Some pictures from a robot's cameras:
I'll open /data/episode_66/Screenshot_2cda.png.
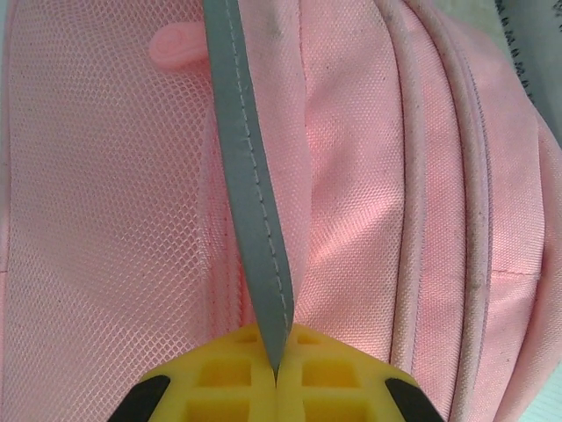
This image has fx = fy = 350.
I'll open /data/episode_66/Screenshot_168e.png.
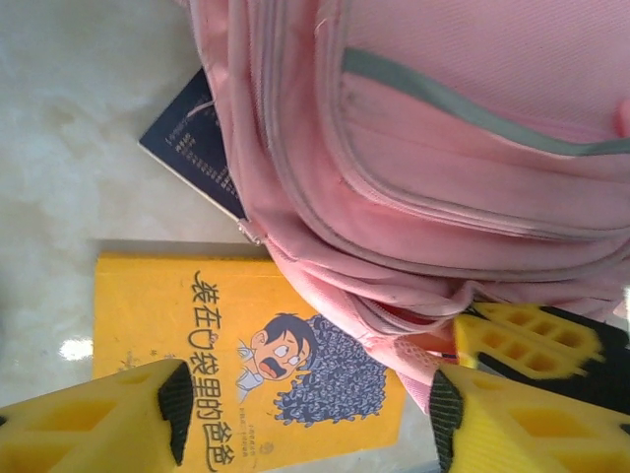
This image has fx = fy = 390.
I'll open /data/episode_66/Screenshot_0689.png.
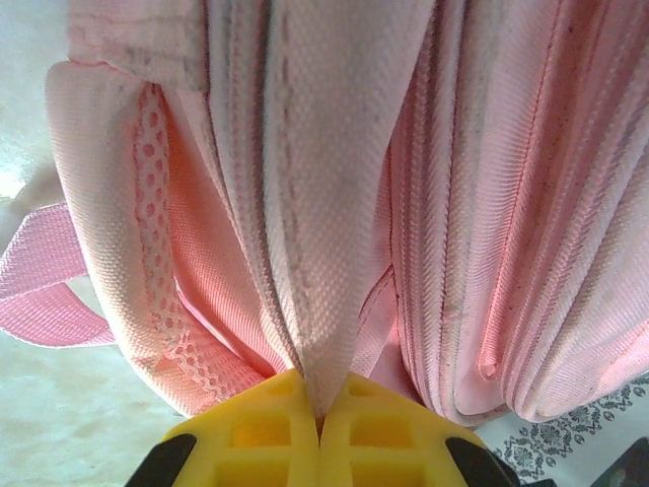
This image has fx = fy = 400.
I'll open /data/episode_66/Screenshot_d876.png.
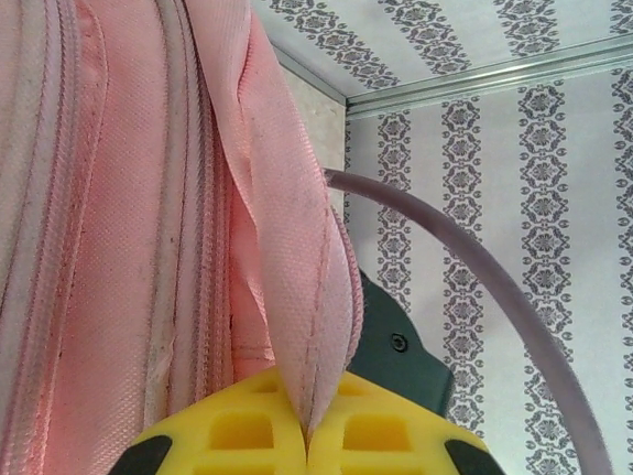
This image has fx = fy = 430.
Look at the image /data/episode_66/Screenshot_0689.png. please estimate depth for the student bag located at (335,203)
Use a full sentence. The student bag located at (335,203) lies at roughly 6.6 centimeters from the camera.
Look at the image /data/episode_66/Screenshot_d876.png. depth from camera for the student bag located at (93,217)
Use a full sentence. The student bag located at (93,217) is at a depth of 10.2 centimeters.
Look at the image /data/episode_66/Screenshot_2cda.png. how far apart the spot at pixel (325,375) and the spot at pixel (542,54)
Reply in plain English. Straight-line distance, the spot at pixel (325,375) to the spot at pixel (542,54): 74.8 centimeters.
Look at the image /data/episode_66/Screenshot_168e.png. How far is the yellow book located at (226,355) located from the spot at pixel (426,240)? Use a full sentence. In the real scene, the yellow book located at (226,355) and the spot at pixel (426,240) are separated by 13.6 centimeters, point to point.
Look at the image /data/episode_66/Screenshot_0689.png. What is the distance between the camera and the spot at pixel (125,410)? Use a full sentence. Along the camera's viewing axis, the spot at pixel (125,410) is 22.8 centimeters out.
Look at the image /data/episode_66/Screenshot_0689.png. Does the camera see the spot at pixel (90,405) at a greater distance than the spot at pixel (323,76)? yes
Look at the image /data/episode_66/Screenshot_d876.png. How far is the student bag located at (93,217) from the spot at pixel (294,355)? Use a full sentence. From the student bag located at (93,217) to the spot at pixel (294,355) it is 6.2 centimeters.
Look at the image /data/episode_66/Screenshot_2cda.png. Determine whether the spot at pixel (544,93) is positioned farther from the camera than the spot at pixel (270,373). yes
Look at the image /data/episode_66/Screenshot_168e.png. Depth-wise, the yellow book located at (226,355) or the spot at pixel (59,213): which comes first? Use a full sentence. Depth-wise, of the yellow book located at (226,355) and the spot at pixel (59,213), the nearer is the spot at pixel (59,213).
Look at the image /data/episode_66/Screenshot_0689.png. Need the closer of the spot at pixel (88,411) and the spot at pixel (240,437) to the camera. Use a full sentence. Of the spot at pixel (240,437) and the spot at pixel (88,411), the one nearer the lens is the spot at pixel (240,437).
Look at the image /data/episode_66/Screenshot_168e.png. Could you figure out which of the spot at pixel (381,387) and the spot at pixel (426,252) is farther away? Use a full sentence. Measured from the camera, the farther of the spot at pixel (381,387) and the spot at pixel (426,252) is the spot at pixel (381,387).
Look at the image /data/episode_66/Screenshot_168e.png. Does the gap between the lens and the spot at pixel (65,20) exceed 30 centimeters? no
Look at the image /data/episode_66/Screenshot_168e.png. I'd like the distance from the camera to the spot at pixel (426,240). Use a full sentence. The z-distance from the camera to the spot at pixel (426,240) is 18.3 centimeters.
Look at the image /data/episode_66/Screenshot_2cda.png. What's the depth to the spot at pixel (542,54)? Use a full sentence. Along the camera's viewing axis, the spot at pixel (542,54) is 58.7 centimeters out.
